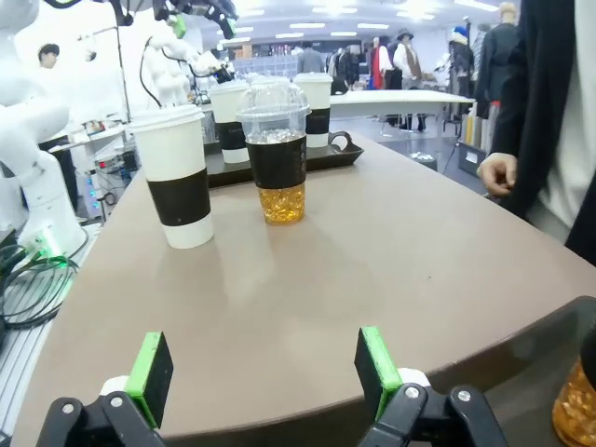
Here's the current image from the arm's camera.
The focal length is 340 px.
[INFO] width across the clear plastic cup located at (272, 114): 7 cm
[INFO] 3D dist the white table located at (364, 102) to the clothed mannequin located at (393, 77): 364 cm
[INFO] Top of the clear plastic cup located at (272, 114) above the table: 17 cm
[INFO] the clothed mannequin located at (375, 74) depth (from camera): 540 cm
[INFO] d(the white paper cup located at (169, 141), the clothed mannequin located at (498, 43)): 271 cm
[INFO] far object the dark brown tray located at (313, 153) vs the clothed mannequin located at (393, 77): The clothed mannequin
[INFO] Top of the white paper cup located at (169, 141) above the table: 16 cm
